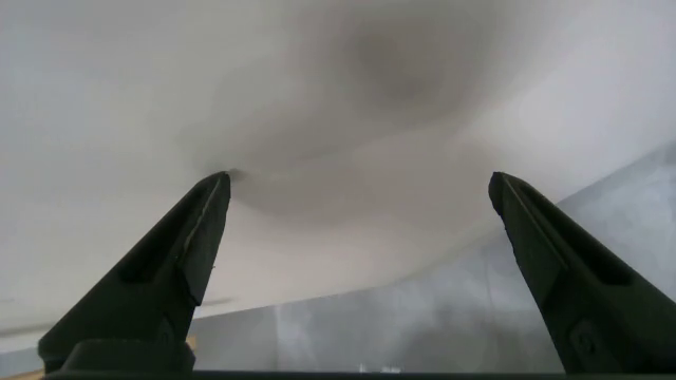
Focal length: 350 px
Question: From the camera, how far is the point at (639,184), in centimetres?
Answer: roughly 55 centimetres

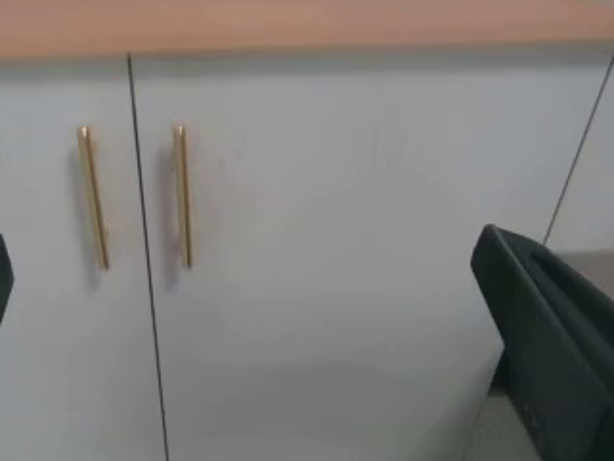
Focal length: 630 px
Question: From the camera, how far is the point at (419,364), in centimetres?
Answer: roughly 77 centimetres

